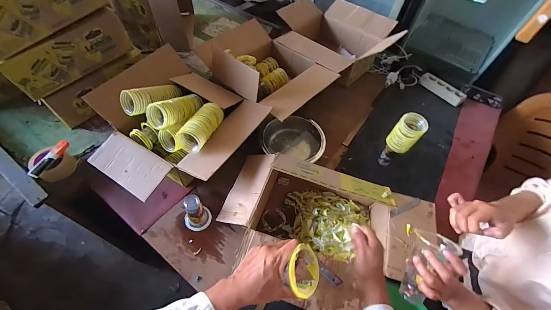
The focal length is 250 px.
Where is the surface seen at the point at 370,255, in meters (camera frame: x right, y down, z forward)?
(0.177, 0.188, 0.465)

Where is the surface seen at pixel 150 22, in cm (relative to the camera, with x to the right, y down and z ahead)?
(-50.6, -54.0, 101.2)

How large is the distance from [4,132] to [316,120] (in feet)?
3.635

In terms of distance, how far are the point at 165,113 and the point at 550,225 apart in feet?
2.907

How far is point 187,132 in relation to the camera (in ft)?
2.239

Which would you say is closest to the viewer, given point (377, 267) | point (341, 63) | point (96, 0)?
point (377, 267)

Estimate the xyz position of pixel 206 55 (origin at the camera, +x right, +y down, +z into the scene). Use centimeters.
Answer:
(-25.1, -36.2, 90.4)

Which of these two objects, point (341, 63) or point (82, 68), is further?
point (341, 63)

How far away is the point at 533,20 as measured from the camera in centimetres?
92.1

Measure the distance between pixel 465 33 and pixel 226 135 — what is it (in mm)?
1524

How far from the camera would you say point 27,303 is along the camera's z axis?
118.6cm

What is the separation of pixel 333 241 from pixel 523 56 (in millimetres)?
1478

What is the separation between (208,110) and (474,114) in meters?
1.069

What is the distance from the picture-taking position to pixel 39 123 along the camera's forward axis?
87.5 cm

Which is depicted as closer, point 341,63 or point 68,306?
point 341,63

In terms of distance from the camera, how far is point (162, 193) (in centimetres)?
78.4

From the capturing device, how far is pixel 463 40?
55.20 inches

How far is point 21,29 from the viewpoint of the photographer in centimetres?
64.0

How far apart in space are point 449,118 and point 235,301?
3.603ft

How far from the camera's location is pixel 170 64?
887 mm

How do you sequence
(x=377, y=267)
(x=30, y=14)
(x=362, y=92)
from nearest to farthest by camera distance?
(x=377, y=267) < (x=30, y=14) < (x=362, y=92)

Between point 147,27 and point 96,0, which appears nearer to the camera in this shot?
point 96,0

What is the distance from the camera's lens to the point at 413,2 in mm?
1135
